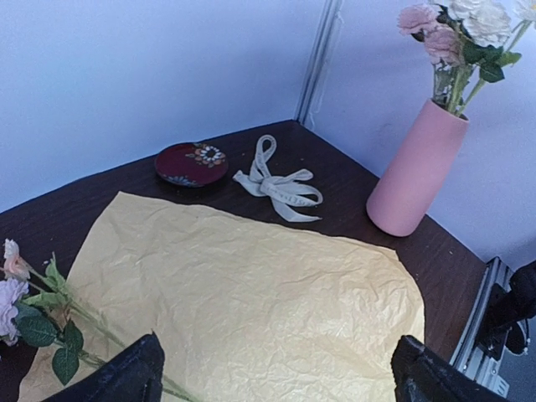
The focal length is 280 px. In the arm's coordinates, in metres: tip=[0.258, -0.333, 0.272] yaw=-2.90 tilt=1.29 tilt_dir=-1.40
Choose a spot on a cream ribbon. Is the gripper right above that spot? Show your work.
Cream ribbon: at (286, 193)
Where the gripper would land: below the picture
Offset right in the picture ~ 0.063 m
Offset up in the picture ~ 0.384 m
Picture right, in the arm's axes = (cos(yaw), sin(yaw)) = (cos(-2.90), sin(-2.90)) = (-0.971, -0.239)
Picture up, in the arm's axes = (-sin(yaw), cos(yaw)) = (0.239, -0.971)
Move = offset right * picture right + offset up * picture up = 0.063 * (-0.971, -0.239) + 0.384 * (0.239, -0.971) = (0.031, -0.388) m
New position = tip + move = (0.258, -0.333) + (0.031, -0.388) = (0.289, -0.721) m
Distance to move = sqrt(0.031**2 + (-0.388)**2) = 0.389 m
Lined up (within 0.02 m)? 0.389 >= 0.02, so no
